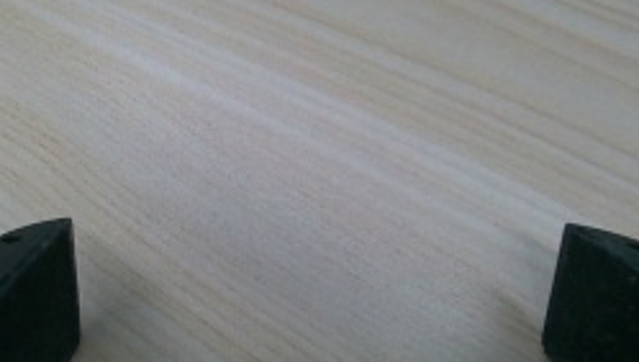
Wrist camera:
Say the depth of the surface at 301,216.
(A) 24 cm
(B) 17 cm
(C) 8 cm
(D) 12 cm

(D)

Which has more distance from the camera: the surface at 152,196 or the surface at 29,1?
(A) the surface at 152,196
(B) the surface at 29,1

(B)

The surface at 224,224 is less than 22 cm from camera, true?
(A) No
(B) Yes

(B)

